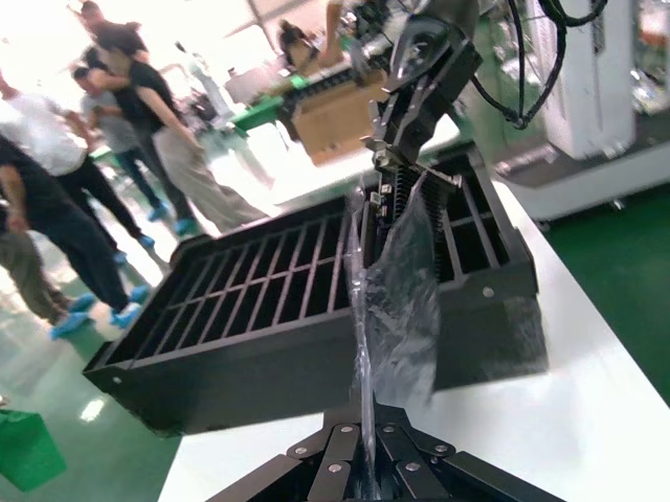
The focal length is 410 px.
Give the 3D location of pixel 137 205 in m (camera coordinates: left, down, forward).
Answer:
(2.332, -0.520, 4.881)

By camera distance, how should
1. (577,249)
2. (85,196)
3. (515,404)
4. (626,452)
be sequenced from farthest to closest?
1. (85,196)
2. (577,249)
3. (515,404)
4. (626,452)

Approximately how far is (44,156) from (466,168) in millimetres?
3257

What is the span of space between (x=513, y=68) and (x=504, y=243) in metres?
3.82

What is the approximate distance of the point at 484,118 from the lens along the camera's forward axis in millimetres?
3043

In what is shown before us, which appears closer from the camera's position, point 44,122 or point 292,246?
point 292,246

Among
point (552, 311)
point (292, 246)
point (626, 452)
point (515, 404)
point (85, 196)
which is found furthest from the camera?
point (85, 196)

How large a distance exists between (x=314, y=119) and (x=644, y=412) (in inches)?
43.16

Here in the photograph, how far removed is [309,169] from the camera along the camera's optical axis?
52.63 inches

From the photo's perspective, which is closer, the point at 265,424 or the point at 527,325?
the point at 527,325

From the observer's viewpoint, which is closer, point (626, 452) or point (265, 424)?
point (626, 452)

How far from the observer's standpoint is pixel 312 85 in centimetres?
180.7

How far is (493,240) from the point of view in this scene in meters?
0.50

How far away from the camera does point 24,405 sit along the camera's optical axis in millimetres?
2278

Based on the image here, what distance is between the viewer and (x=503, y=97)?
124.76 inches

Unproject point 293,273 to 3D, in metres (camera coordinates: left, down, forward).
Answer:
(0.058, 0.036, 0.608)

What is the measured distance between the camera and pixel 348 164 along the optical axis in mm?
1248

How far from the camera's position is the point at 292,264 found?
626 millimetres

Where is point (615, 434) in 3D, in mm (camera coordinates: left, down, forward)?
(-266, 175, 383)

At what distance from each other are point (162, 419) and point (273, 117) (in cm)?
257.8

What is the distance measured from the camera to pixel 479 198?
1.909ft

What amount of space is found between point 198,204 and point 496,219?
2.52 metres

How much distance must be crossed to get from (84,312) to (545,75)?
10.409 ft
